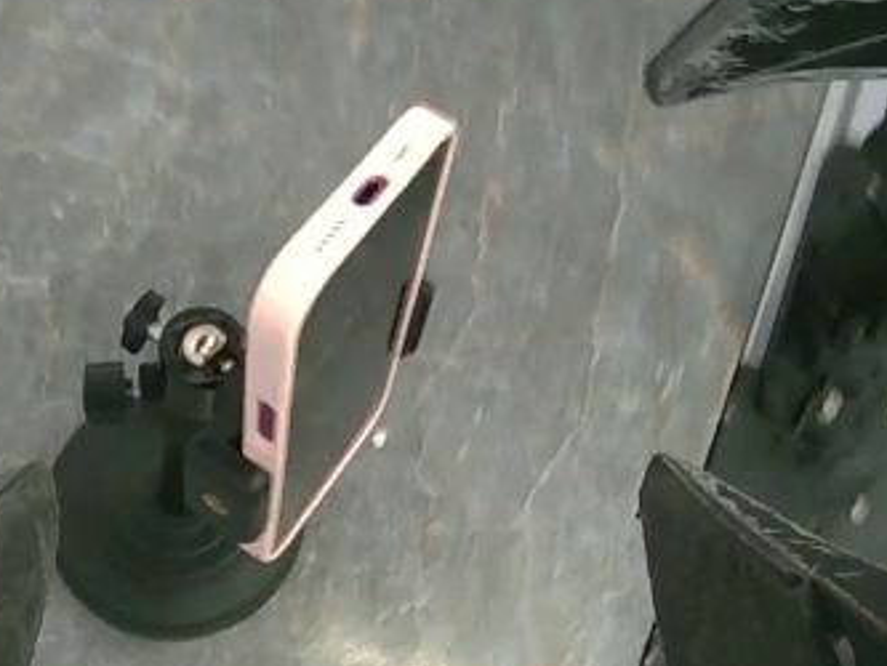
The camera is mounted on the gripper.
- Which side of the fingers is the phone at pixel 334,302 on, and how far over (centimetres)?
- Left 0.4 cm
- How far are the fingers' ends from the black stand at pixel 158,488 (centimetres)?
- 30.3 cm
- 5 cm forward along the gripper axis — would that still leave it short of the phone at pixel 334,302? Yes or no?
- Yes
